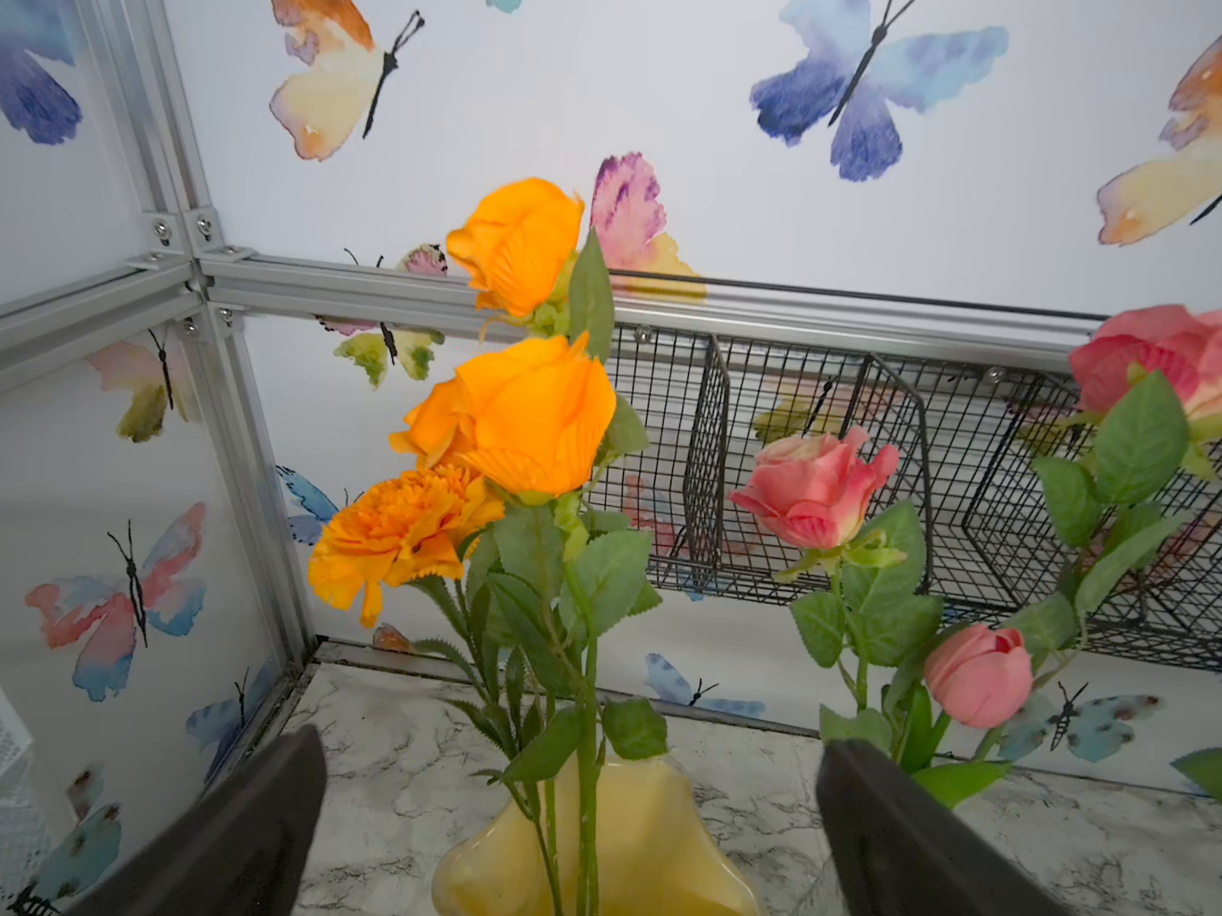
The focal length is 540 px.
Operator: What would you say the width of the orange tulip seen at x=516, y=241 is?
Robot: Approx. 2.4 inches.
Operator: Measure the straight-line distance from the yellow ruffled vase seen at x=670, y=878 to the orange tulip seen at x=516, y=241.
Robot: Approx. 11.9 inches.
Operator: please estimate depth for the pink tulip seen at x=978, y=670
Robot: Approx. 9.5 inches.
Operator: How far back from the lens is the orange tulip seen at x=516, y=241?
Robot: Approx. 9.9 inches.
